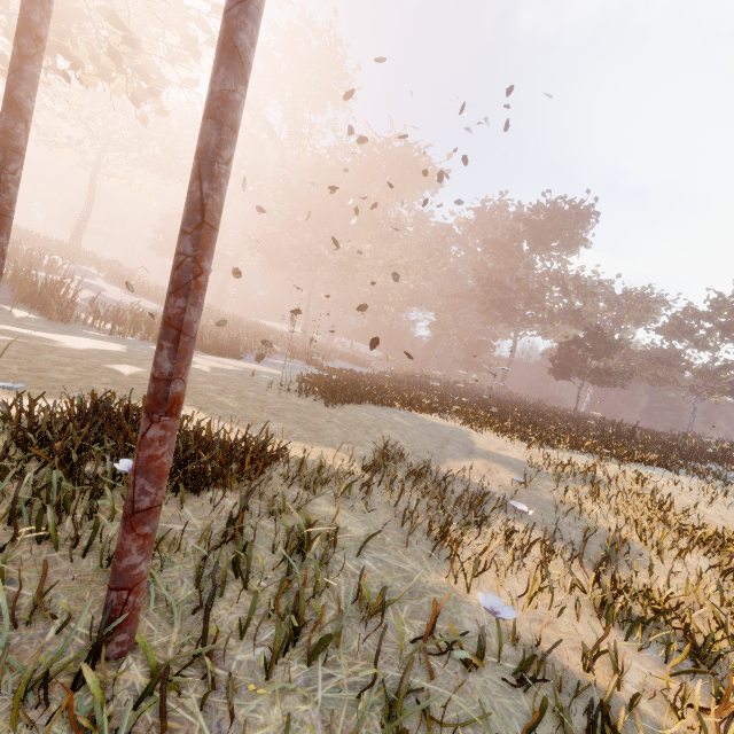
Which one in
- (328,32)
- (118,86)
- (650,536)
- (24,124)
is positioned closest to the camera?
(24,124)

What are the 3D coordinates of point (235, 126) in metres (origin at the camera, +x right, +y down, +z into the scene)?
(-0.60, -1.09, 1.67)

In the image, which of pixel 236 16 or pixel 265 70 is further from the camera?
pixel 265 70

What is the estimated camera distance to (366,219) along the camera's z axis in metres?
47.6

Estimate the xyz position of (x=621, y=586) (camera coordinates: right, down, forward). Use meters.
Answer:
(2.89, 2.50, 4.18)

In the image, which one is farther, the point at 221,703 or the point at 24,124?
the point at 24,124

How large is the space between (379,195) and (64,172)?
185 feet

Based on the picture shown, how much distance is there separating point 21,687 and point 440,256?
5929cm

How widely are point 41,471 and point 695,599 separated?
7.15 metres

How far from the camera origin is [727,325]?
4019 cm

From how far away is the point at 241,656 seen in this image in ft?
6.24

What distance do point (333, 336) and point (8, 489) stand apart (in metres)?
58.3

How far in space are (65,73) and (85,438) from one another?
14.9m

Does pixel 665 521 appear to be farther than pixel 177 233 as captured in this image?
No

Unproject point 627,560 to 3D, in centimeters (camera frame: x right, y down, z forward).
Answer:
(352, 260, 495)

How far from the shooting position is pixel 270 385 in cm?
1109

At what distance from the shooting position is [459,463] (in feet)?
27.7

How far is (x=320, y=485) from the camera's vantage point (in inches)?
178

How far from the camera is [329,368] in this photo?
71.9 feet

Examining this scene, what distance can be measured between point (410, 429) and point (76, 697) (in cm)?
885

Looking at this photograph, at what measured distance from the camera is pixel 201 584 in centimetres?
229

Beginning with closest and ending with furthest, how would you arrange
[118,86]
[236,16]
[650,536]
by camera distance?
[236,16] → [650,536] → [118,86]

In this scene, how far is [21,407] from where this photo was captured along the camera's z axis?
11.3 ft
